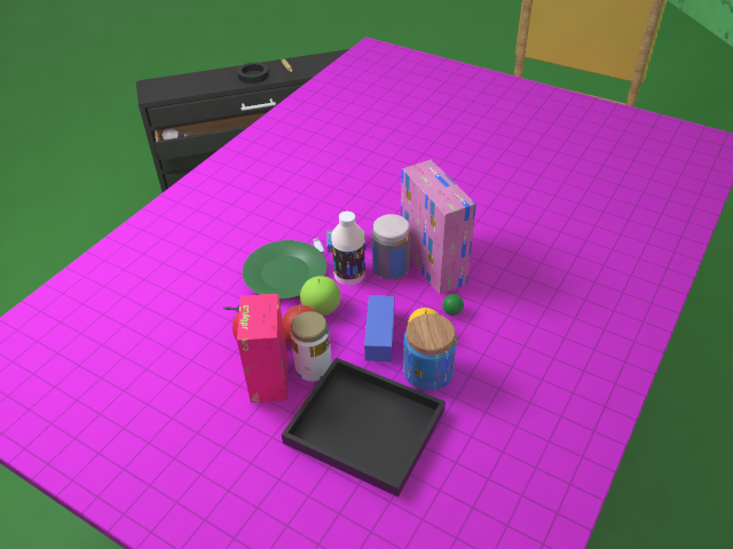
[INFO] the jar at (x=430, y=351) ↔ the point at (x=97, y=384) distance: 0.58 metres
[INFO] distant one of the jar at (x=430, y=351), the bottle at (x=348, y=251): the bottle
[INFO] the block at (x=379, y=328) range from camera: 1.27 metres
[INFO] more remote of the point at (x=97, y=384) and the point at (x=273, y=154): the point at (x=273, y=154)
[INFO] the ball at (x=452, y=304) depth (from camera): 1.32 metres
